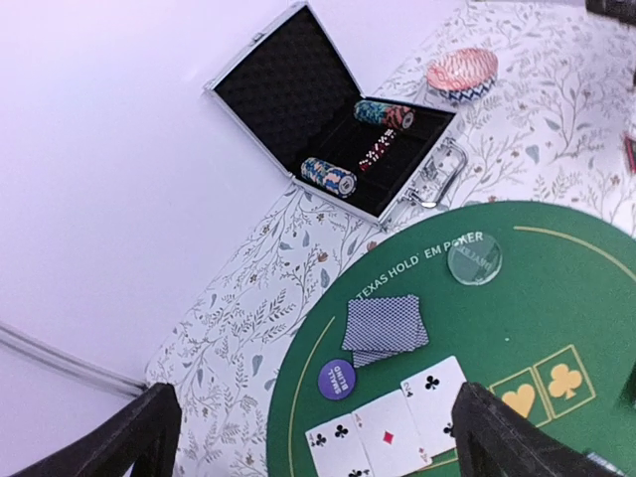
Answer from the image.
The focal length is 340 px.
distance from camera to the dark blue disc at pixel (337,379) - 13.9 inches.
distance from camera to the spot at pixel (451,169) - 16.7 inches.
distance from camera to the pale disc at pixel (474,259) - 13.2 inches.
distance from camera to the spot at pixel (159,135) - 17.2 inches.
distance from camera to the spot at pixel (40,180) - 14.0 inches.
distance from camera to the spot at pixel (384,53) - 23.5 inches.
